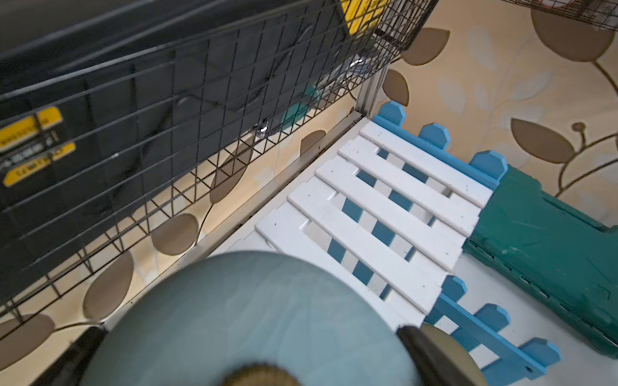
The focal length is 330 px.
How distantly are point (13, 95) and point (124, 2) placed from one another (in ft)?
0.104

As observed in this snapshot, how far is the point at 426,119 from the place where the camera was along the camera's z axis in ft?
2.567

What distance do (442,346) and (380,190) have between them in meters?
0.171

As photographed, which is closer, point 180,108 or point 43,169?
point 43,169

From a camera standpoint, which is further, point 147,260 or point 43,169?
point 147,260

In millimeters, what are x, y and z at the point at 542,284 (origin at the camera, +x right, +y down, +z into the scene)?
(312, 112, 529)

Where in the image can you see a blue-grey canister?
(242, 312)

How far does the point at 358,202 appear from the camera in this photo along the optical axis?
0.757 feet

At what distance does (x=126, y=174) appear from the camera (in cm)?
10.3

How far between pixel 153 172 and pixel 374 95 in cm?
75.8

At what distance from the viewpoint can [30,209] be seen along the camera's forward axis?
79 mm

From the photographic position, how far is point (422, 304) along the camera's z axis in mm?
200

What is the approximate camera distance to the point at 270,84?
148 millimetres

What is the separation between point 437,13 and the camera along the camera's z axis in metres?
0.652

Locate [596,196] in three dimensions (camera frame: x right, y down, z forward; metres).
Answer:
(0.500, -0.001, 0.686)

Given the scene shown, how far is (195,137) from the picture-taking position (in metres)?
0.125

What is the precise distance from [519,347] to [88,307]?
0.453 m

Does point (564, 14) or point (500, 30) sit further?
point (500, 30)
